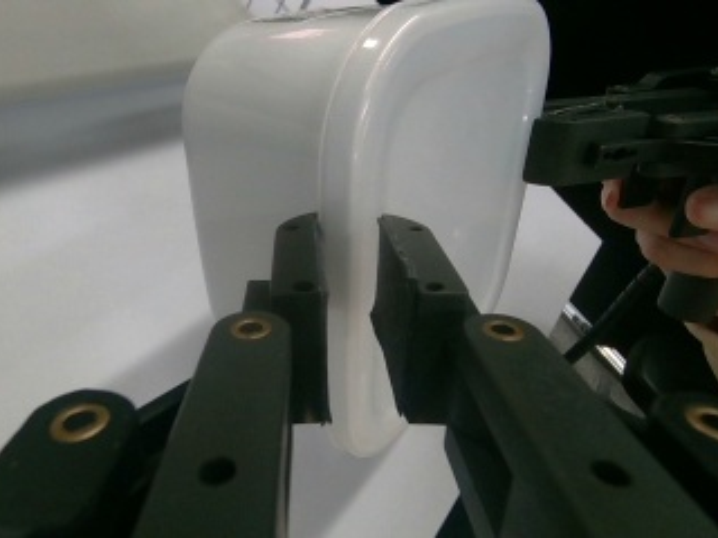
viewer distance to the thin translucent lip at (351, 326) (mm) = 118
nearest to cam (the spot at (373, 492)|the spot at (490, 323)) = spot at (490, 323)
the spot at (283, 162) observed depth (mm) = 122
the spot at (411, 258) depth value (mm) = 93
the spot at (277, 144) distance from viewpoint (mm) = 122
